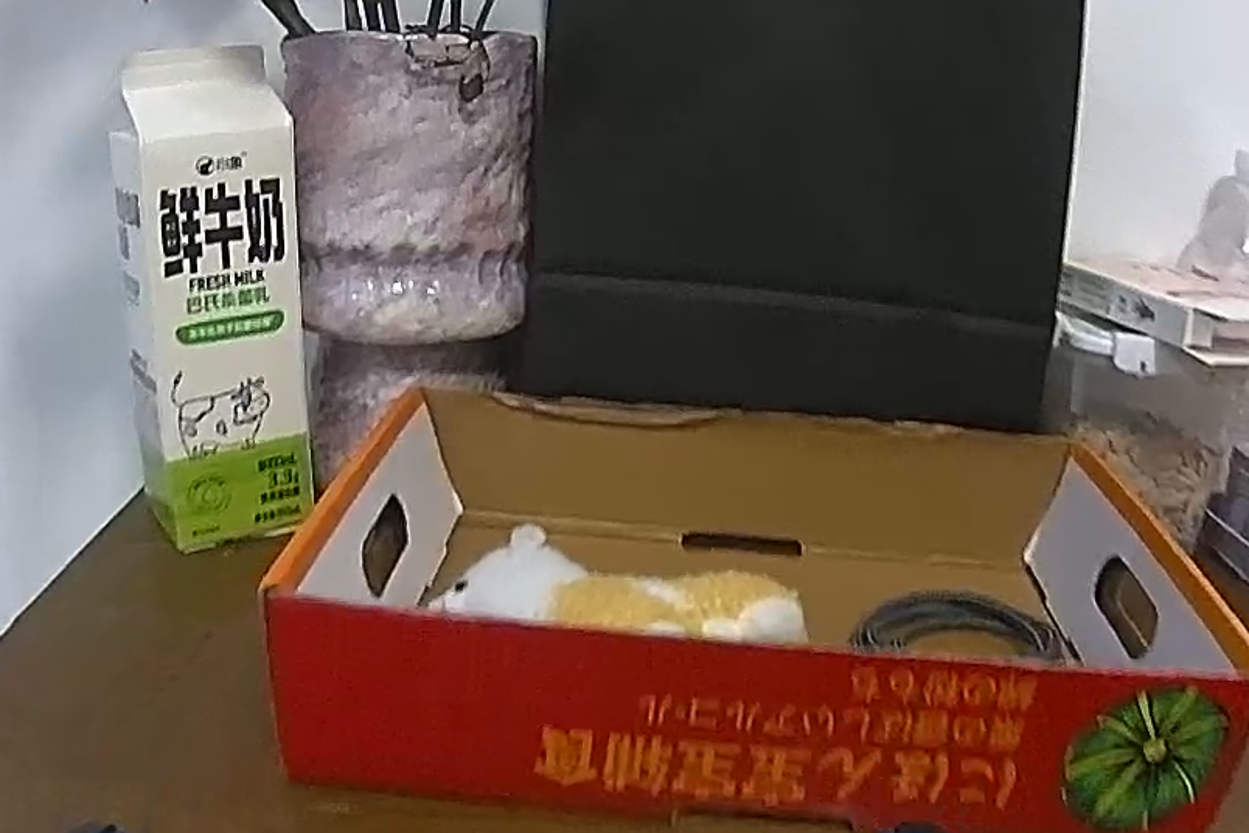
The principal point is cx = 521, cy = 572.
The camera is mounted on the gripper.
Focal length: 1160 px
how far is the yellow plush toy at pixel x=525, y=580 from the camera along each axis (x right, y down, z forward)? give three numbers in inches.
(0.2, 0.5, 16.2)
